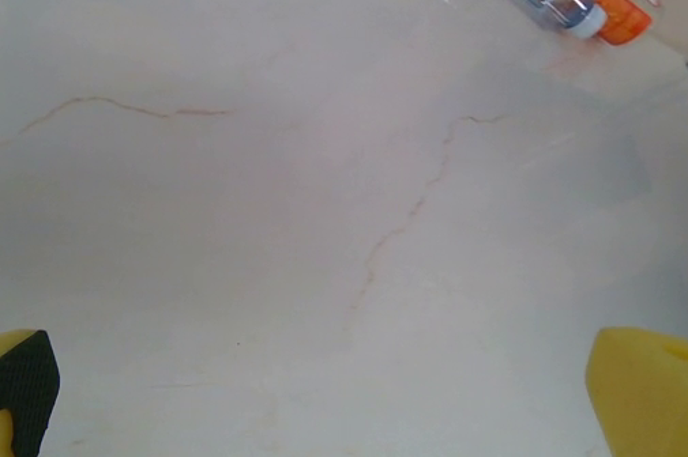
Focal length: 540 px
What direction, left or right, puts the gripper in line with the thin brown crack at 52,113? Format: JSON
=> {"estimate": "left"}
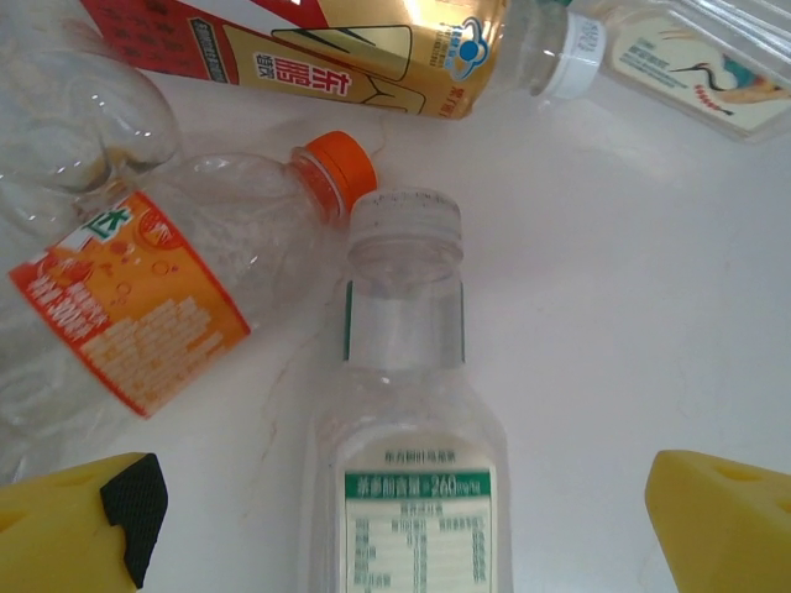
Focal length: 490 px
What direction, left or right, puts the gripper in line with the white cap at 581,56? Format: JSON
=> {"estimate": "right"}
